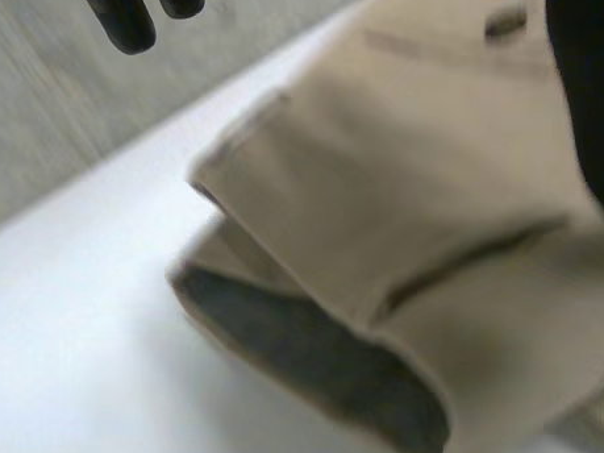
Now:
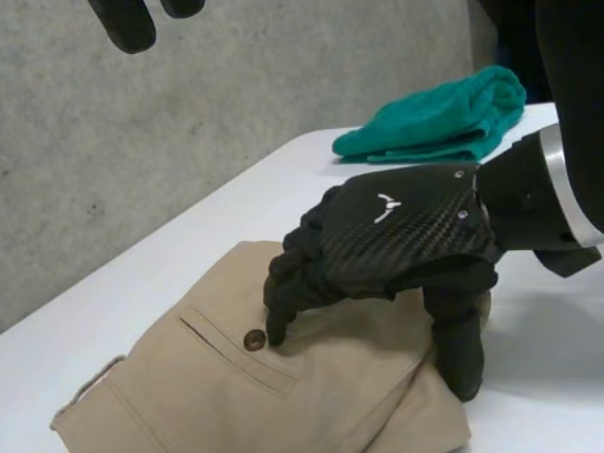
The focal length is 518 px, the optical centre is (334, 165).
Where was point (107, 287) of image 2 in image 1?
[243, 89]
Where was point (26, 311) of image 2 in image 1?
[161, 118]
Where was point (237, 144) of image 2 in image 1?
out of view
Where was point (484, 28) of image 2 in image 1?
out of view
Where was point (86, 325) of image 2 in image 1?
[222, 121]
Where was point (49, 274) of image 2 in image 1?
[180, 79]
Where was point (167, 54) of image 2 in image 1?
out of view
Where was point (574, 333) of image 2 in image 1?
out of view
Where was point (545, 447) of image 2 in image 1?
out of view
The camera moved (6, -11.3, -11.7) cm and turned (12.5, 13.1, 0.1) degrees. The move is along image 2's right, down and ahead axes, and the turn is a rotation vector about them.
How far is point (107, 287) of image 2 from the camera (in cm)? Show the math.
In image 1: (243, 89)
Lens distortion: small
Without the rotation = (243, 89) rotated by (-12.5, -13.1, -0.1) degrees = (114, 202)
Shift in y = 202 - 287 = -85 px
Pixels from centre = 202 - 165 = 37 px
Depth = (focal length * move down - pixels from centre * move ahead) / shift = (518 * (-11.3) - 37 * (-11.7)) / (-85) = (-5853.4 - (-432.9)) / (-85) = -5420.5 / (-85) = 63.8 cm
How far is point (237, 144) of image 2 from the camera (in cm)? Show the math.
In image 1: out of view, so can't triangulate
Depth by eye ~ 90.6 cm
